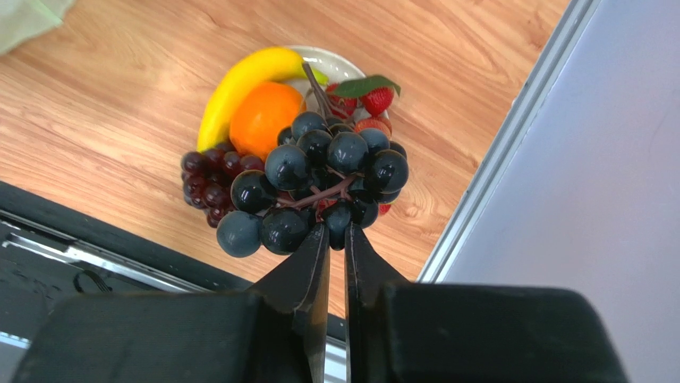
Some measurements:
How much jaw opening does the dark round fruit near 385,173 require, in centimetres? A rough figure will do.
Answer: 2
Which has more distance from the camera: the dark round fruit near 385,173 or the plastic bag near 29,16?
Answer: plastic bag
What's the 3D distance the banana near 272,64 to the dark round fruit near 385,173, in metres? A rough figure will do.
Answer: 0.24
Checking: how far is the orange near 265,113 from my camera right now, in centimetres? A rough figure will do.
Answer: 30
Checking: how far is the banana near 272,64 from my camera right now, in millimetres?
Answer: 337
